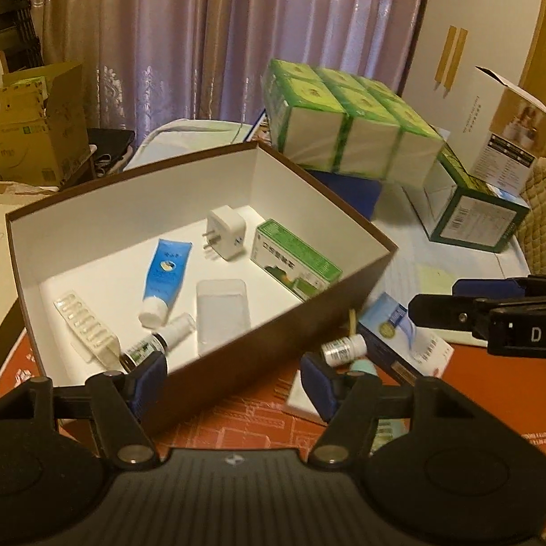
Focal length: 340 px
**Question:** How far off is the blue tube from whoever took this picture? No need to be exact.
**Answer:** 39 cm.

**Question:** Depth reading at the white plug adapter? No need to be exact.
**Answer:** 41 cm.

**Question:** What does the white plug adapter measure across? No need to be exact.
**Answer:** 5 cm.

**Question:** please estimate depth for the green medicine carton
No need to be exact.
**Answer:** 38 cm.

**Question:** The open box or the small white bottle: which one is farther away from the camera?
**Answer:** The small white bottle.

